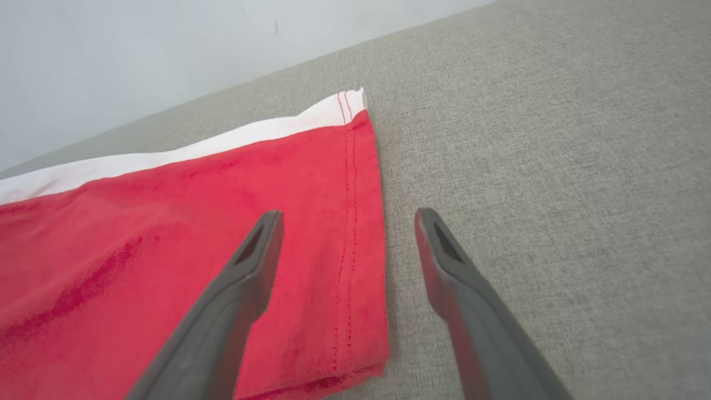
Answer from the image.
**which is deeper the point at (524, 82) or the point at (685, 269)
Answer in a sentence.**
The point at (524, 82) is deeper.

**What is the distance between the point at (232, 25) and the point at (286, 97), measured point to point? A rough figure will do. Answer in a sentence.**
My estimate is 247 millimeters.

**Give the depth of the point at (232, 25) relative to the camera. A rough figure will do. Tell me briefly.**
Estimated at 461 millimeters.

